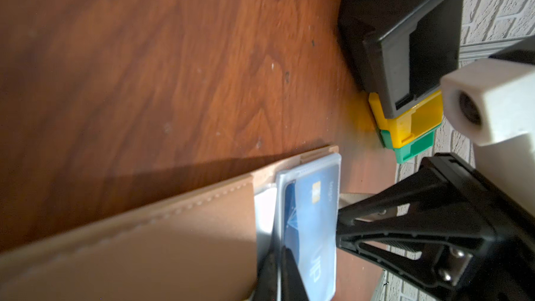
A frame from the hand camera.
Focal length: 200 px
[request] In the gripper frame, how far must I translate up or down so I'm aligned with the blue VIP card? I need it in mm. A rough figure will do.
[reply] Up by 10 millimeters.
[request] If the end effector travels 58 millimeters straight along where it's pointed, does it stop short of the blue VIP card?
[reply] No.
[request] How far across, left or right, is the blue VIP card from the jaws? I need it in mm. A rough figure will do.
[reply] Right by 18 millimeters.
